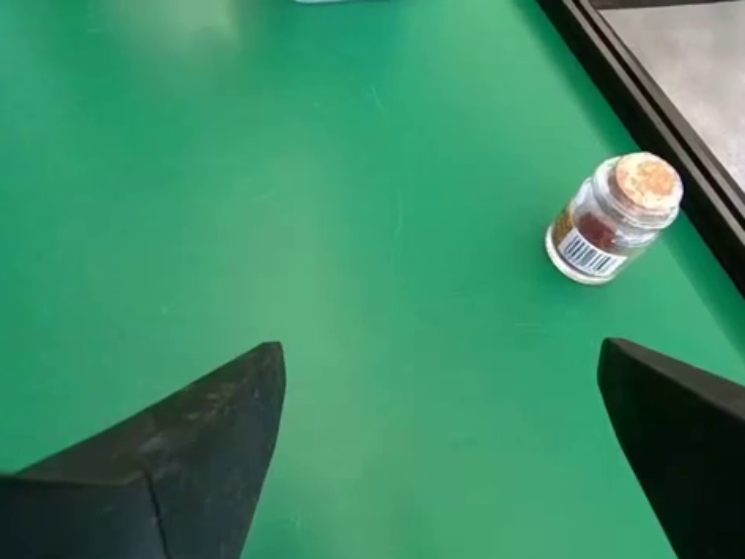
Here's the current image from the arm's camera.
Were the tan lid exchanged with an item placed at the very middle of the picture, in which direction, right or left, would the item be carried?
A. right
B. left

A

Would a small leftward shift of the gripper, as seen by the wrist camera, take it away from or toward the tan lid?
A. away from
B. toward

A

